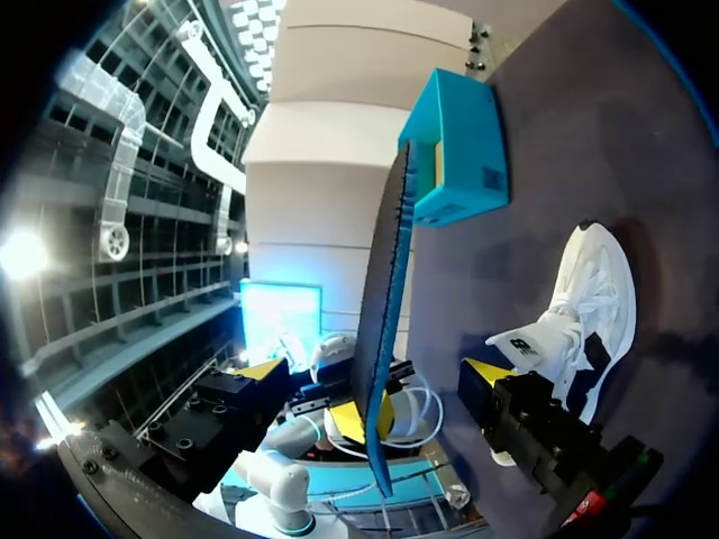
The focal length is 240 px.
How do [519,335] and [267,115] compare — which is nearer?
[519,335]

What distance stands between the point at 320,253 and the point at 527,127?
5.888 ft

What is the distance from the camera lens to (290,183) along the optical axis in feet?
5.223

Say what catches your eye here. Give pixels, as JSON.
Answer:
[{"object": "tabletop", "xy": [583, 146]}, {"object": "shoe", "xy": [579, 303]}, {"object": "insole", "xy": [388, 258]}]

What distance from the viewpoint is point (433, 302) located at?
733 mm

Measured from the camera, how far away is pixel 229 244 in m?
5.804

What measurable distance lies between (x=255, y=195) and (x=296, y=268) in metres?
0.706

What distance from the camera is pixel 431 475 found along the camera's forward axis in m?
1.681

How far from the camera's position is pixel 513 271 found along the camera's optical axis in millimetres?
367

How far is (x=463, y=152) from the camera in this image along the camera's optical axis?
0.351m

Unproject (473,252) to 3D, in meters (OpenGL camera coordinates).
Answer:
(0.225, 0.056, -0.507)

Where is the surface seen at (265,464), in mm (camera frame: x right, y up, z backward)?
(-229, -393, -338)

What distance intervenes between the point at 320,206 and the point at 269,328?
1029 millimetres

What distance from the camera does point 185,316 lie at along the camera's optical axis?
4.765 metres

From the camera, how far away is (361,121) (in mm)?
1641

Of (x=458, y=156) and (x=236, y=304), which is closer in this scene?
(x=458, y=156)

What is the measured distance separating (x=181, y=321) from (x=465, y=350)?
661.0 centimetres

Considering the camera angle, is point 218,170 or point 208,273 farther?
point 208,273
